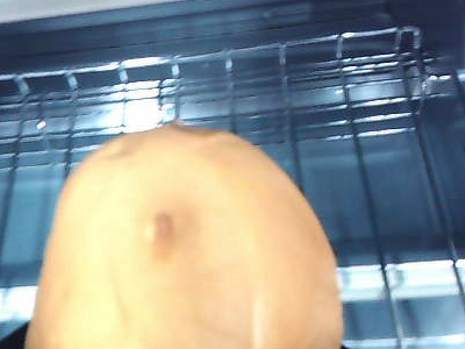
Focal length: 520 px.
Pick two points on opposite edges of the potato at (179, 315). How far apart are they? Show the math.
Actual size ≈ 5.3 cm
Edge pixels: (34, 315), (341, 315)
Size in pixels = 341 − 34 = 307 px
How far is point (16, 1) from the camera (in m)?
0.09
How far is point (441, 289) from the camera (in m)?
0.22
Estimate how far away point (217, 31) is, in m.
0.31
